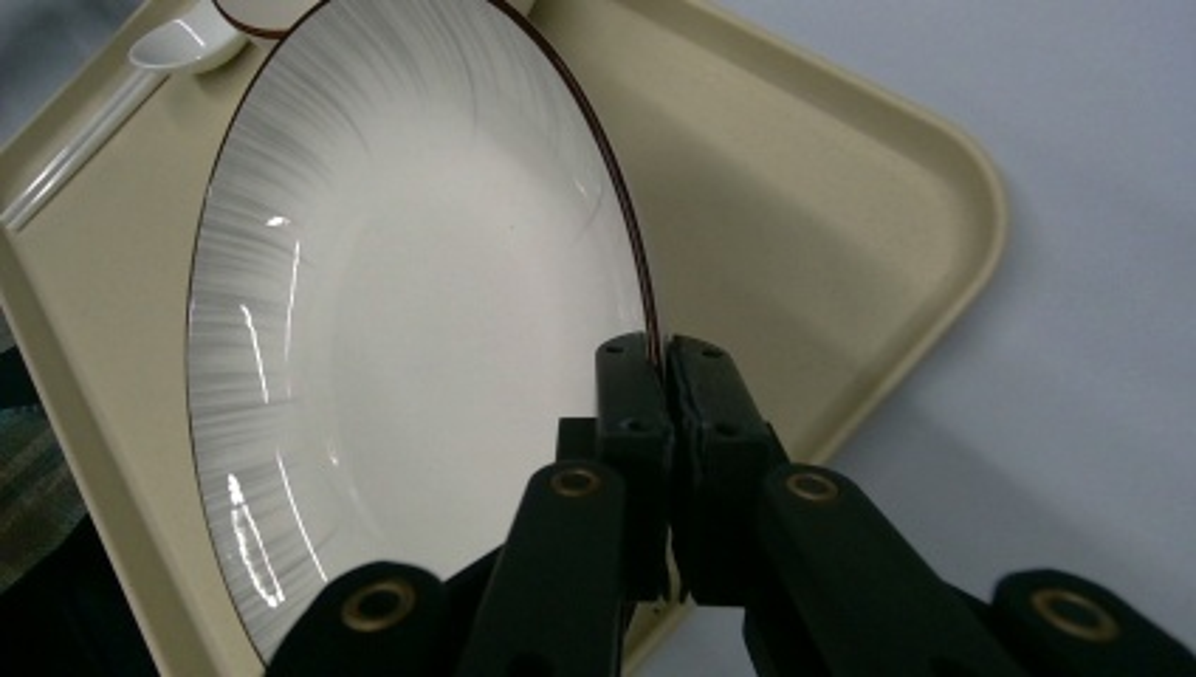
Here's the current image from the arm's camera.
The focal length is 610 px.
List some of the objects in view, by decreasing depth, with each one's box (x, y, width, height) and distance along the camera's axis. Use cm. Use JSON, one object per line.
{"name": "white spoon", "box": [127, 0, 118, 73], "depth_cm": 28.8}
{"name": "beige tray", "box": [0, 0, 1004, 674], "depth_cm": 17.5}

